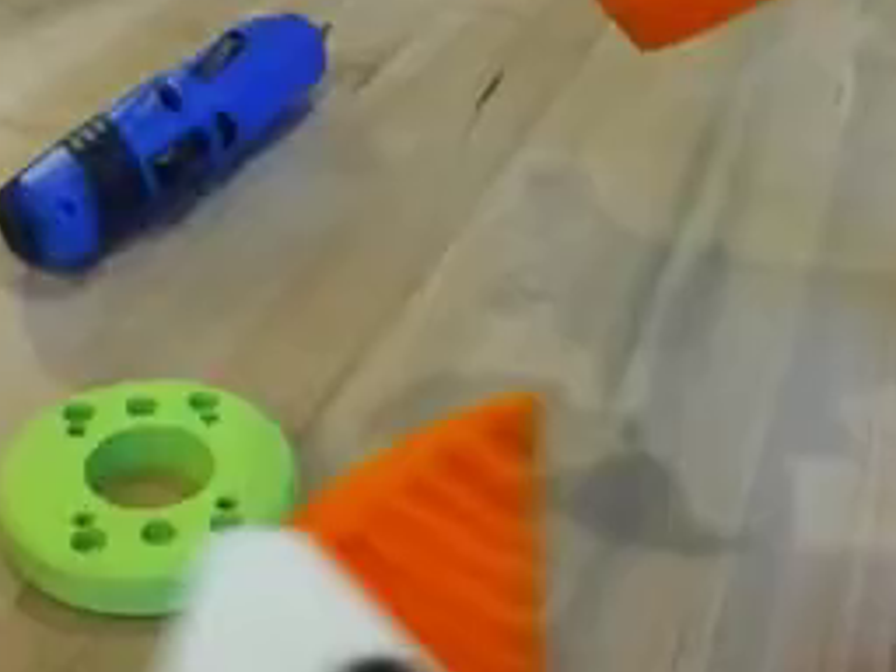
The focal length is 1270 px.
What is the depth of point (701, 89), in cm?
69.4
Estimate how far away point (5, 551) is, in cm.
37.7
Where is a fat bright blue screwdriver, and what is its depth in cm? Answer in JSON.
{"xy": [180, 131], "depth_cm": 52.3}
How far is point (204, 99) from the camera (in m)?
0.54
